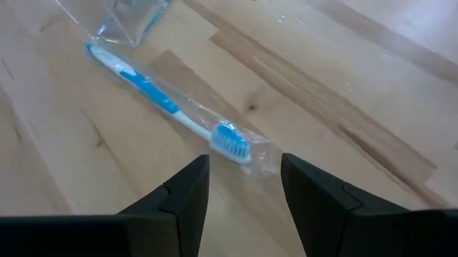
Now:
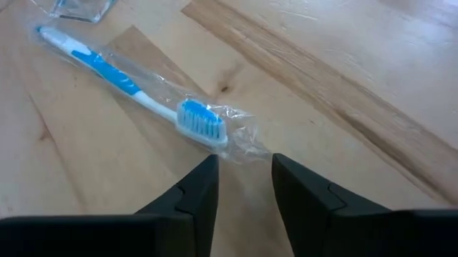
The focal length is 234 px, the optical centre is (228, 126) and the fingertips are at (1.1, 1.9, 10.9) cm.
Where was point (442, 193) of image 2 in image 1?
[424, 198]
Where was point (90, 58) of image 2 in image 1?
[136, 78]
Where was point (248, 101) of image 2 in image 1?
[271, 118]
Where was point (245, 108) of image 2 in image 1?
[268, 126]
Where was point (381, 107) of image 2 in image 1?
[371, 123]
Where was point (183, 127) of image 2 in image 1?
[216, 145]
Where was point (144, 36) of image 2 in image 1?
[180, 60]
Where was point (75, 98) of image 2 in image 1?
[124, 113]
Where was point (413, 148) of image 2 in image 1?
[396, 157]
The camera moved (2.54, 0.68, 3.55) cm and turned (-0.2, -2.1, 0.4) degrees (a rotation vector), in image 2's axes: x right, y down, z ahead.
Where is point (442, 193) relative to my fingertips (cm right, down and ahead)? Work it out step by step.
Match in image 1: (424, 198)
Lens distortion: small
Without the rotation = (424, 198) rotated by (0.2, 2.1, -0.4) degrees = (439, 198)
Shift in y = 198 - 193 = 5 px, too small to triangulate
Depth ≈ 9.7 cm
Right of the camera = (x - centre x) · depth / focal length = (442 - 228) · 9.7 / 234 = 8.9 cm
Down from the camera = (y - centre y) · depth / focal length = (193 - 126) · 9.7 / 234 = 2.8 cm
Offset = (right, down, depth) - fingertips = (8.9, 2.8, 9.7) - (1.1, 1.9, 10.9) = (7.8, 0.9, -1.2) cm
Between the fingers? no
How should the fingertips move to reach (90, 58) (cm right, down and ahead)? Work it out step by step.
Match in image 1: (136, 78)
Lens distortion: small
Without the rotation = (136, 78) rotated by (0.2, 2.1, -0.4) degrees = (145, 78)
Shift in x = 145 - 90 = 55 px
Pixels from centre = 145 - 228 = -83 px
Depth = (focal length · move right - pixels from centre · move ahead) / shift = (234 · 2.54 - (-83) · 3.55) / 55 = (594.36 - (-294.65)) / 55 = 889.01 / 55 = 16.2 cm
Right of the camera = (x - centre x) · depth / focal length = (90 - 228) · 16.2 / 234 = -9.6 cm
Down from the camera = (y - centre y) · depth / focal length = (58 - 126) · 16.2 / 234 = -4.7 cm
Offset = (right, down, depth) - fingertips = (-9.6, -4.7, 16.2) - (1.1, 1.9, 10.9) = (-10.7, -6.6, 5.3) cm
Between the fingers? no
